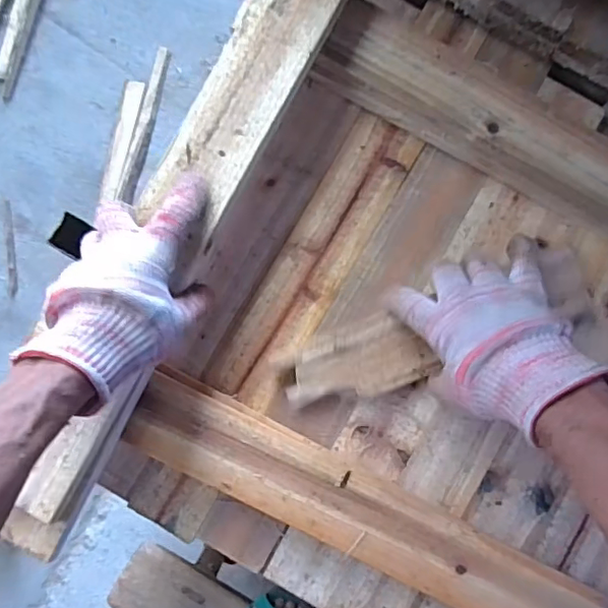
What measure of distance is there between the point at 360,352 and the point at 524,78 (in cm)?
28.7

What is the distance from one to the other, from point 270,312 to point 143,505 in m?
0.194

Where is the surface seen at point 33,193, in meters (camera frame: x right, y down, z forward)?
(-0.756, -0.299, 1.660)

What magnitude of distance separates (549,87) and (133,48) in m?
1.504

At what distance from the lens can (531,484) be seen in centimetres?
46.2

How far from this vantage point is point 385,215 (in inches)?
19.91

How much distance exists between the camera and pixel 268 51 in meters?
0.466

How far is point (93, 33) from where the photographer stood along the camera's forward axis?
5.770 ft

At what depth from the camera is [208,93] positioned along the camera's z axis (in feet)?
1.508

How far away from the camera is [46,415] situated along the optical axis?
0.307 m

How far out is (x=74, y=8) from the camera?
5.829 feet

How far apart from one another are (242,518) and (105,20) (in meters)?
1.721

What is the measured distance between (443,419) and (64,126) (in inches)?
62.14

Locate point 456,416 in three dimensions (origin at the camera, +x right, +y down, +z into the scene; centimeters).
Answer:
(12.9, 9.6, 47.2)

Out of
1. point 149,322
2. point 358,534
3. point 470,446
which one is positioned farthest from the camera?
point 470,446

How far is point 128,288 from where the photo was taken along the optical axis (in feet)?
1.238

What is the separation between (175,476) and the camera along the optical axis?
46.5 centimetres

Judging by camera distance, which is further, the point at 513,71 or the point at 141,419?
the point at 513,71

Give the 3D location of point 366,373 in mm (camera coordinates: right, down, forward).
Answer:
(51, 58, 460)

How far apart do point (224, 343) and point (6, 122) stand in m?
1.520

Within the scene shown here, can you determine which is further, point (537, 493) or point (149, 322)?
point (537, 493)

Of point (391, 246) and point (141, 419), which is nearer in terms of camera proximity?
point (141, 419)

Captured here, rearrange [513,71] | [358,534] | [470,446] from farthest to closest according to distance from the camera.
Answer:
[513,71] → [470,446] → [358,534]
